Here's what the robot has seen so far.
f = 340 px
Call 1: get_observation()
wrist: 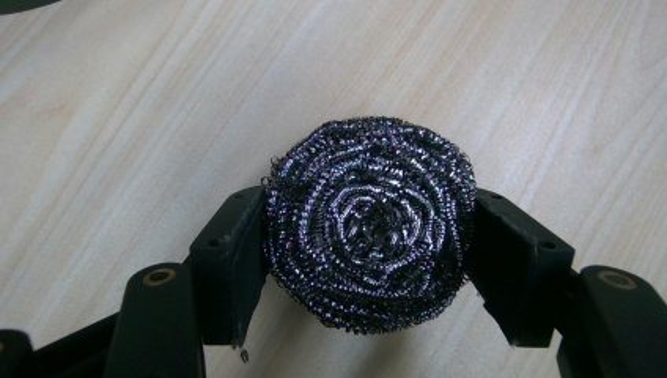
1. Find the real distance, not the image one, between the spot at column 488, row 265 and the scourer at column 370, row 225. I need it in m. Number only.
0.032
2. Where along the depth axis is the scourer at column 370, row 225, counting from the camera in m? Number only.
0.082
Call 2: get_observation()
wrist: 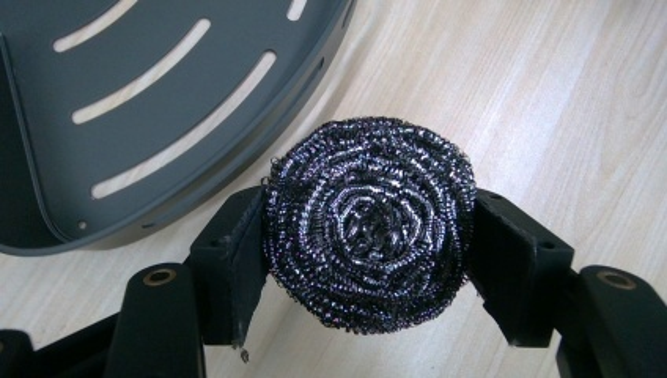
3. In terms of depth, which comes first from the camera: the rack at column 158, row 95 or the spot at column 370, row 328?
spot at column 370, row 328
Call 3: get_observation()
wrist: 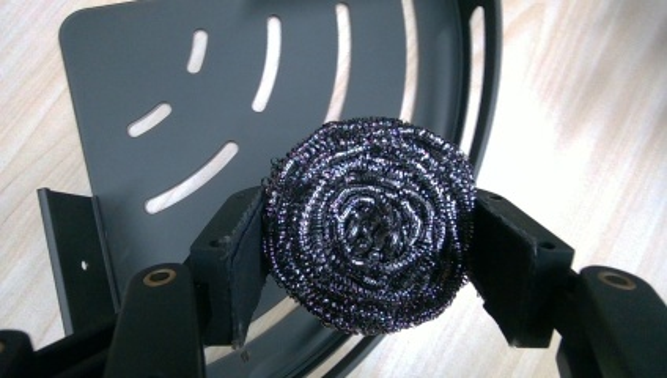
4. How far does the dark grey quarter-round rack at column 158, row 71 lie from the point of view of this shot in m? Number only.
0.183
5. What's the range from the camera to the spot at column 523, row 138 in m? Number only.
0.206
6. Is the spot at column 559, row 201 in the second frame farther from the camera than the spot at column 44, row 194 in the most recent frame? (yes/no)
Yes
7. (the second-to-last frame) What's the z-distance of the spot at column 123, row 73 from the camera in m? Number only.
0.179
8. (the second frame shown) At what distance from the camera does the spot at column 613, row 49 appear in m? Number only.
0.203
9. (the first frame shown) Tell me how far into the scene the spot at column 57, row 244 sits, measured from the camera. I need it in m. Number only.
0.116
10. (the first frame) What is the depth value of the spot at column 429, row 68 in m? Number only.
0.130
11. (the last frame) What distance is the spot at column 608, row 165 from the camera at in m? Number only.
0.211
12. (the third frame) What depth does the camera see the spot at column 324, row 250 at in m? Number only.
0.085
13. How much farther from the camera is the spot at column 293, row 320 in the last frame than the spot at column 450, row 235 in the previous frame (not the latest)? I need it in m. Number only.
0.091
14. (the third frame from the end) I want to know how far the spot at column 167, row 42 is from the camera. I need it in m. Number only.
0.126
